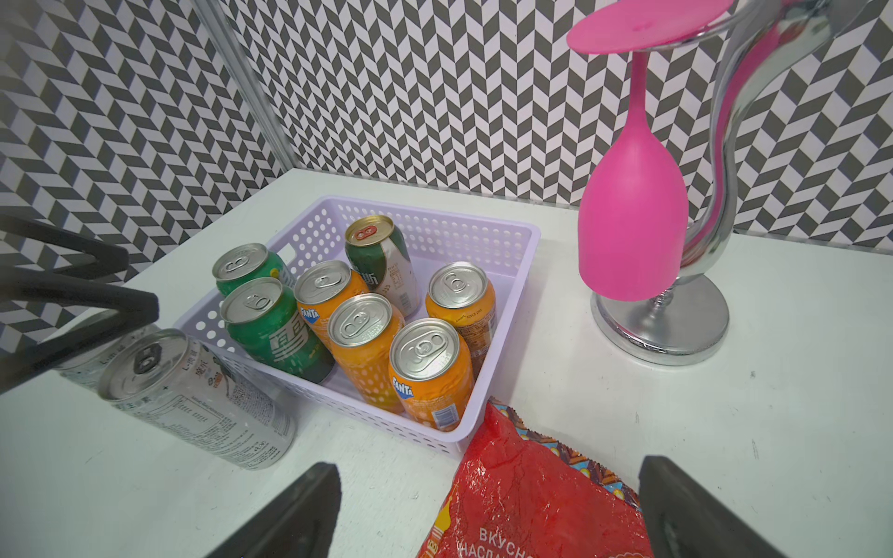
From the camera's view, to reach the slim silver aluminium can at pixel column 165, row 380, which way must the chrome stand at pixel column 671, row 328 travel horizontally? Left.
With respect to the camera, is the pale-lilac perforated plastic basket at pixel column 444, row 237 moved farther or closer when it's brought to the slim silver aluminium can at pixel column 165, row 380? Closer.
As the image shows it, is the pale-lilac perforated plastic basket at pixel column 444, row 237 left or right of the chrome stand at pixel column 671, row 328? Left.
